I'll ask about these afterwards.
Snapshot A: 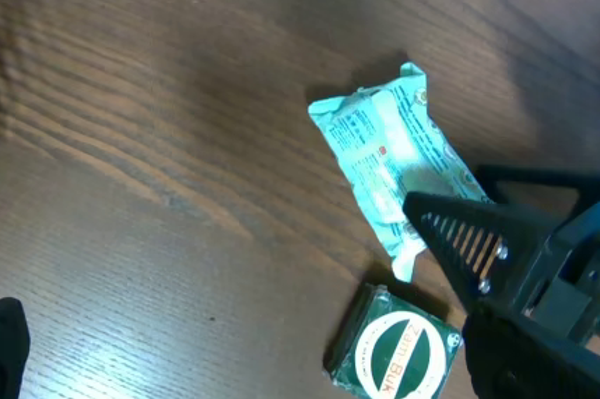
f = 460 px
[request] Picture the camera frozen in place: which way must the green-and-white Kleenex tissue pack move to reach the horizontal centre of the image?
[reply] left
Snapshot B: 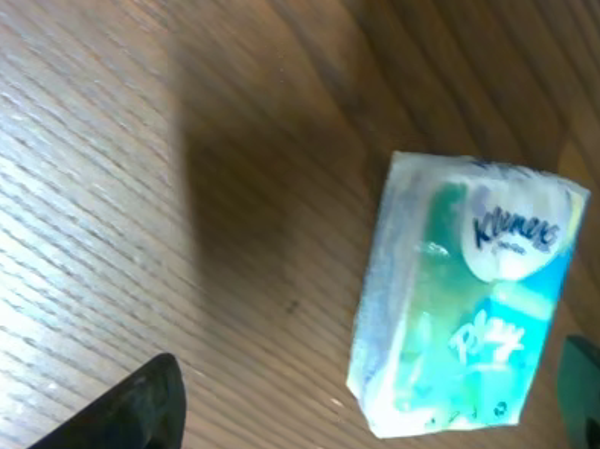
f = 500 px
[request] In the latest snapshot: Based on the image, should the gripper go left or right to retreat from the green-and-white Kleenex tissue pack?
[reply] left
